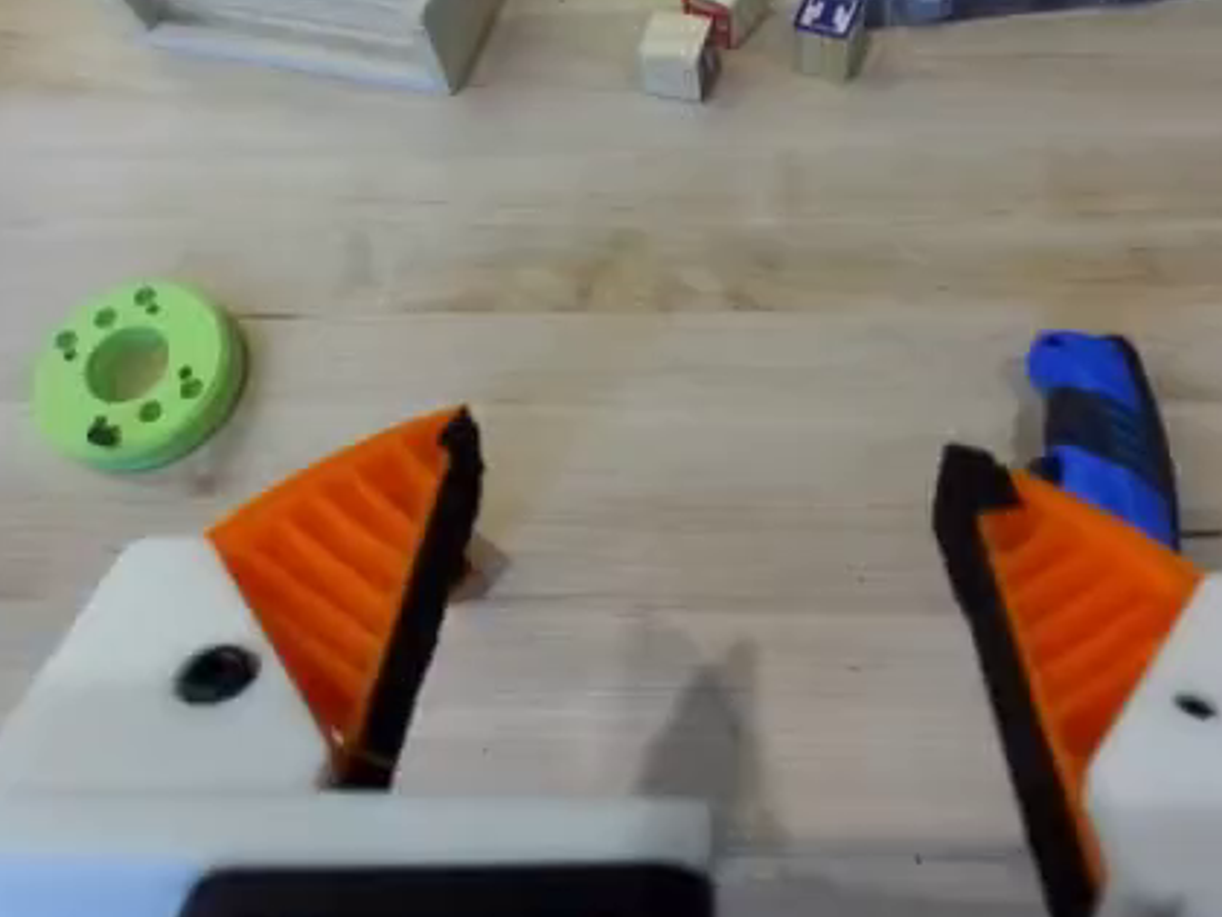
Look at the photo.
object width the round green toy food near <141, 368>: 8.7cm.
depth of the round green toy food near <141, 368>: 48.6cm.
